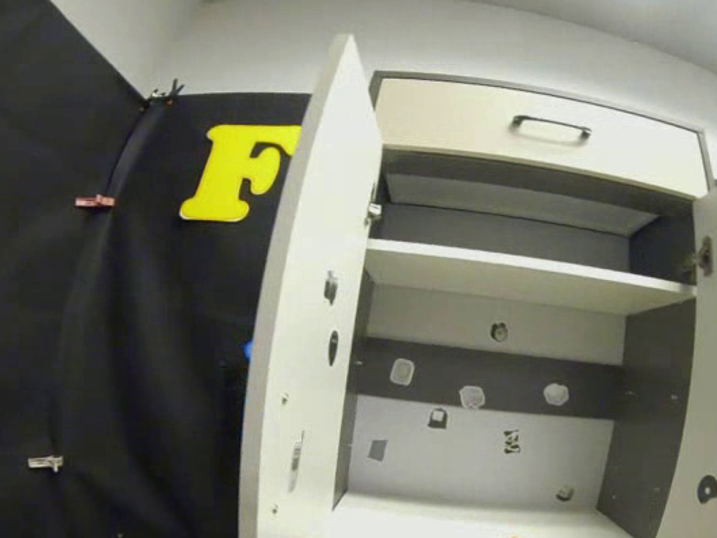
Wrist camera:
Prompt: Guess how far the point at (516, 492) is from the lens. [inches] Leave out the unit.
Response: 25.7

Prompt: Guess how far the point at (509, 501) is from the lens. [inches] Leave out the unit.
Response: 25.6

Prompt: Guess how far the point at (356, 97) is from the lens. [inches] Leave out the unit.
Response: 16.2

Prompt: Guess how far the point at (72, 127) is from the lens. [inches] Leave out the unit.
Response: 31.8

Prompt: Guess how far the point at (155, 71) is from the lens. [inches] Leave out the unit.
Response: 46.8

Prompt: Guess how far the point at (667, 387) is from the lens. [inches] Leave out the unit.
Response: 19.3

